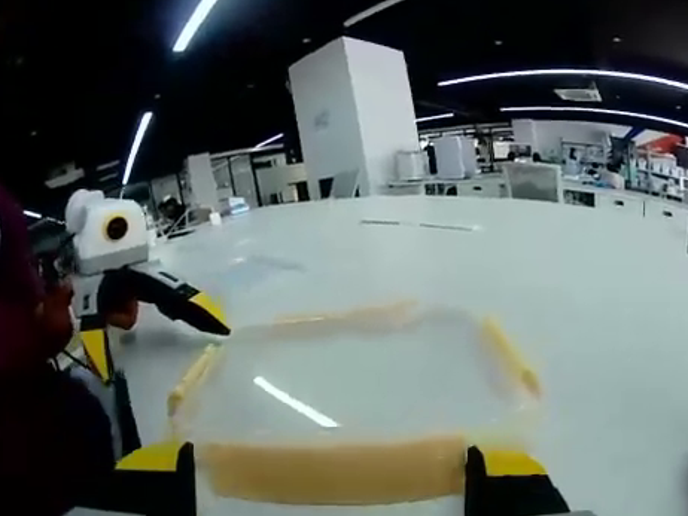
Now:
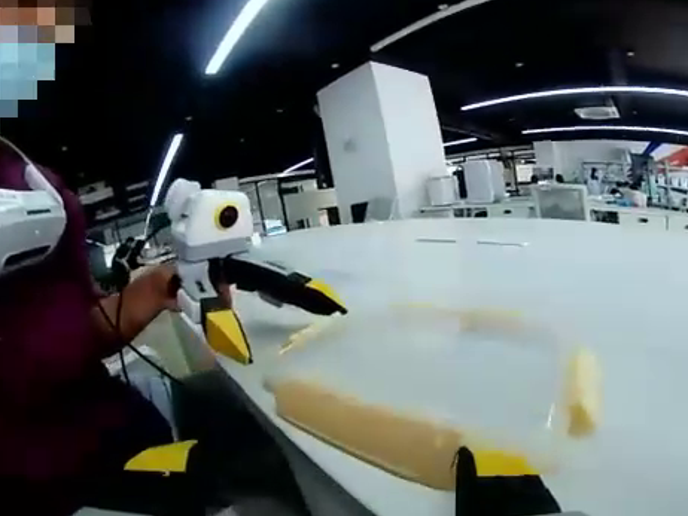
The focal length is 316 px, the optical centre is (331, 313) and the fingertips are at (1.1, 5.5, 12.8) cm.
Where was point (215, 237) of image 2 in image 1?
[107, 249]
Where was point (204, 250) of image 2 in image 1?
[97, 263]
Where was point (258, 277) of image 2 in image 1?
[150, 289]
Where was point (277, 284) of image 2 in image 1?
[168, 298]
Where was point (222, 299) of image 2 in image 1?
[106, 314]
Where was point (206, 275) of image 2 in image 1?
[96, 289]
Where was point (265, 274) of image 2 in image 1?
[157, 286]
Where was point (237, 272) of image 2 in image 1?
[128, 285]
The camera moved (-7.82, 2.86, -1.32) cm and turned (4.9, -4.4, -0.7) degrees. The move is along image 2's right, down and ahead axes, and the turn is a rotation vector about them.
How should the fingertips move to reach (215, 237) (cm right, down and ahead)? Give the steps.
Same point in image 1: (107, 249)
Lens distortion: too large to triangulate
Depth ≈ 28.9 cm
Right of the camera ≈ -11.4 cm
Down from the camera ≈ -7.5 cm
From the fingertips = (right, down, depth) - fingertips = (-11.4, -7.5, 28.9) - (1.1, 5.5, 12.8) = (-12.5, -13.0, 16.1) cm
Between the fingers? no
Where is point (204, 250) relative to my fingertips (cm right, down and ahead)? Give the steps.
Same point in image 1: (97, 263)
Lens distortion: too large to triangulate
Depth ≈ 28.8 cm
Right of the camera ≈ -12.4 cm
Down from the camera ≈ -6.1 cm
From the fingertips = (right, down, depth) - fingertips = (-12.4, -6.1, 28.8) - (1.1, 5.5, 12.8) = (-13.5, -11.6, 16.0) cm
Between the fingers? no
